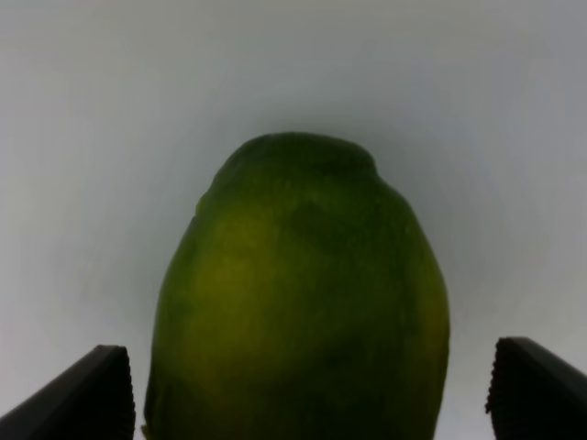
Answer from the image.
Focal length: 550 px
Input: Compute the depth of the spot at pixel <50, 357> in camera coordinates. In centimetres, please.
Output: 12.8
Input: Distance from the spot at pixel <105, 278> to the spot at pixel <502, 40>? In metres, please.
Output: 0.106
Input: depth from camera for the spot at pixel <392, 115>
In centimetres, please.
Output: 13.0
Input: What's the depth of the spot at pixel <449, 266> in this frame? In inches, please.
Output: 5.4
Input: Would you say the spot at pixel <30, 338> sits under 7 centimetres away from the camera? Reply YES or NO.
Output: NO
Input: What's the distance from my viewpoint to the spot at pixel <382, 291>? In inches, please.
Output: 3.7
